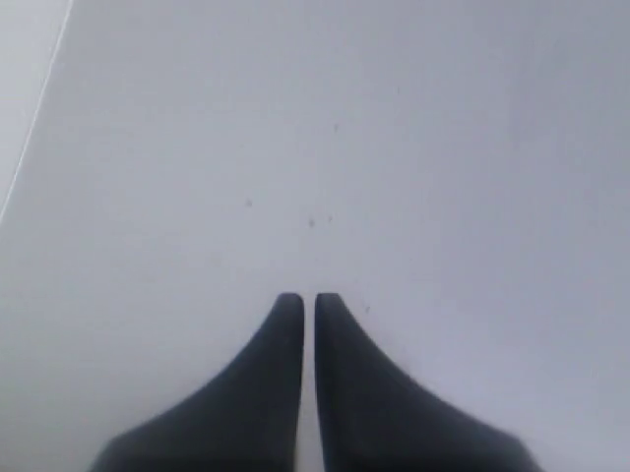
Please tell me the depth of point (189, 19) as seen from the camera. A rough figure will do. Say it as you would aloud.
fifty-seven centimetres
Point (515, 308) — depth? A rough figure will do. Say it as you would aloud.
forty-eight centimetres
What is the depth value of point (342, 172)? A rough figure will do. Say it as you would aloud.
fifty-two centimetres
